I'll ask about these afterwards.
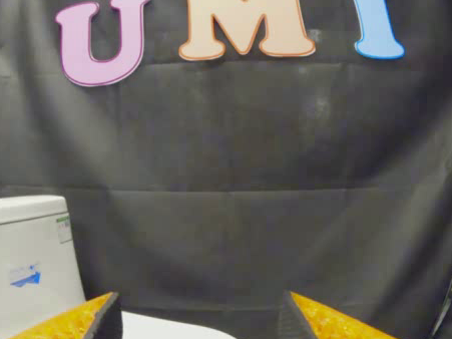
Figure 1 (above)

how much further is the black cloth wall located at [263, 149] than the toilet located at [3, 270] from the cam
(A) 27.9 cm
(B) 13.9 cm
(A)
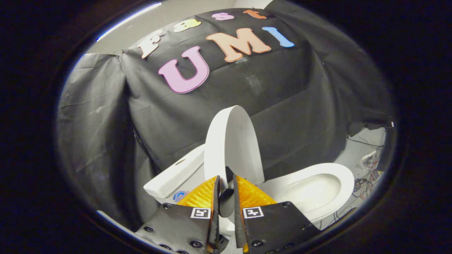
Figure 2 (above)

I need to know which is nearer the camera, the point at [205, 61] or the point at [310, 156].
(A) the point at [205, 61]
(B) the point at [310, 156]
(A)
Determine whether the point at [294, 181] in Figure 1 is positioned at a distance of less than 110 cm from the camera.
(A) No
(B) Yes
(B)
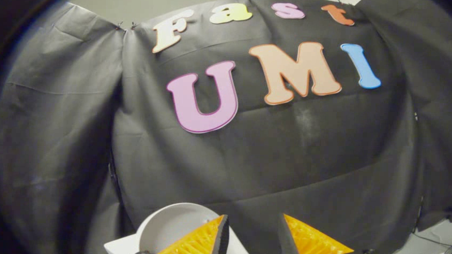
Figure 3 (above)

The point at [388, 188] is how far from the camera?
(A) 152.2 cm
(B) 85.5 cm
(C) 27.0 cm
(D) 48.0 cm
(D)
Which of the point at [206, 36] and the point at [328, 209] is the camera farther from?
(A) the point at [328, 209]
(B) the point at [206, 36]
(B)
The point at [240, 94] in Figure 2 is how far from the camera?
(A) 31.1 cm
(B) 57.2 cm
(B)
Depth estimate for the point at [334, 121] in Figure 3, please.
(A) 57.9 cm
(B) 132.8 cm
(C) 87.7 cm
(A)
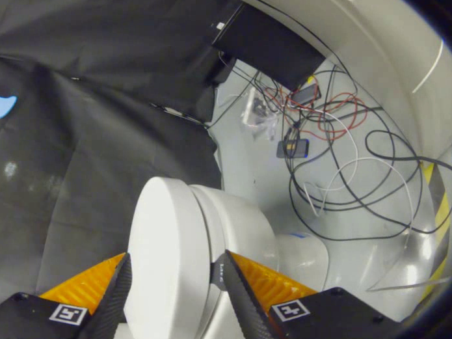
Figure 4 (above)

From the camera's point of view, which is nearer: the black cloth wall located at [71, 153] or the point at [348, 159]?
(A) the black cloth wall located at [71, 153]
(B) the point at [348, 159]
(B)
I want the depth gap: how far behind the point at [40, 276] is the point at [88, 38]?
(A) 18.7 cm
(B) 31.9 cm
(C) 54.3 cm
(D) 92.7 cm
(B)
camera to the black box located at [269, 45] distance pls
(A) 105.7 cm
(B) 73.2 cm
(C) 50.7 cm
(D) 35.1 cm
(C)
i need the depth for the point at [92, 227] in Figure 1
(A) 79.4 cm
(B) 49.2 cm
(A)
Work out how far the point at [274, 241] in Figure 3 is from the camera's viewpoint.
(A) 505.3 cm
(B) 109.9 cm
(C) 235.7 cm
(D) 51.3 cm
(D)
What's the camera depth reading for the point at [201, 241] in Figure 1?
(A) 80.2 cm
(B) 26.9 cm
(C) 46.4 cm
(A)
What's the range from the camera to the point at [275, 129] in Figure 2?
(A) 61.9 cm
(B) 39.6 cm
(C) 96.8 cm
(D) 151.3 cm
(A)
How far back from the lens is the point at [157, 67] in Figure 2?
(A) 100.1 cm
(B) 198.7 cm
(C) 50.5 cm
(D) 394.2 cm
(C)
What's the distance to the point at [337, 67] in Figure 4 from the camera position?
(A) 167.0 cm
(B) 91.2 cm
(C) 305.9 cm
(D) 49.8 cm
(D)
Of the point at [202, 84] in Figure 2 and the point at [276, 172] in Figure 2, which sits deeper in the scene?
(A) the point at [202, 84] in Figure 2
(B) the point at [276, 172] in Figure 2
(B)
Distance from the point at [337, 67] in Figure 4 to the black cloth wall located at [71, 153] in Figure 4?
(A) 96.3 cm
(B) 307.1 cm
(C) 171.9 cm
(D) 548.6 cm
(A)
